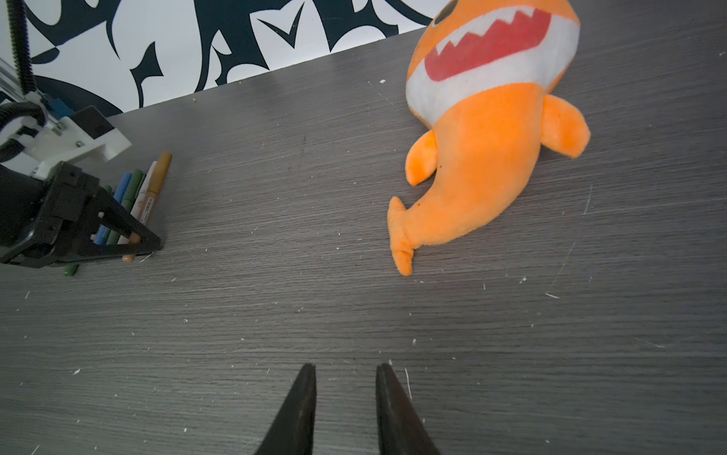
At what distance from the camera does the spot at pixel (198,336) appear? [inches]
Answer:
Around 9.1 inches
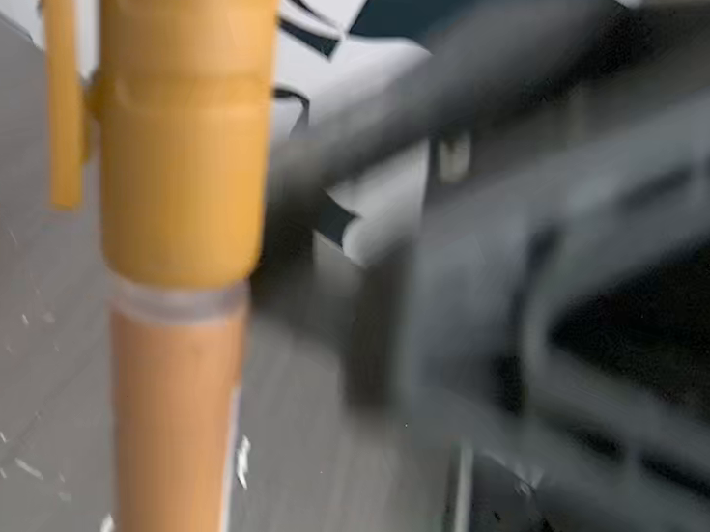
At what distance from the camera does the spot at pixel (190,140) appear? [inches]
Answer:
Around 1.7 inches
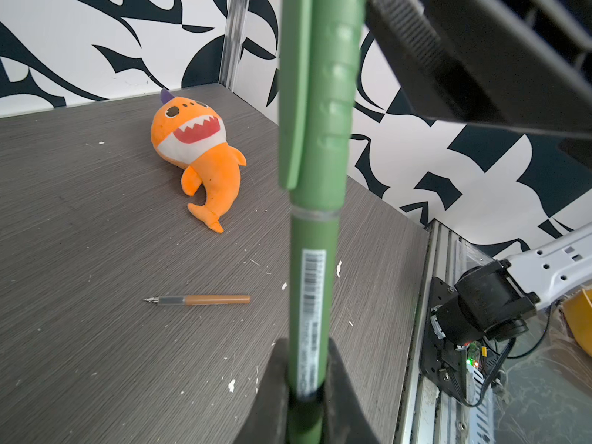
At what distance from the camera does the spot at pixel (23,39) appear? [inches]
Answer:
Around 15.4 inches
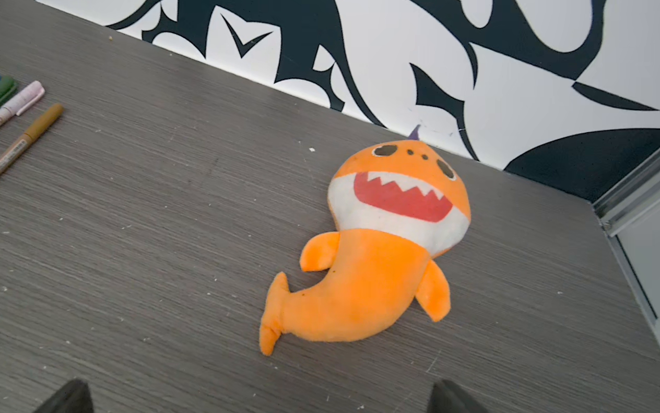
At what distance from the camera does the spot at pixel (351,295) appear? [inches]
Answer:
Around 11.1 inches
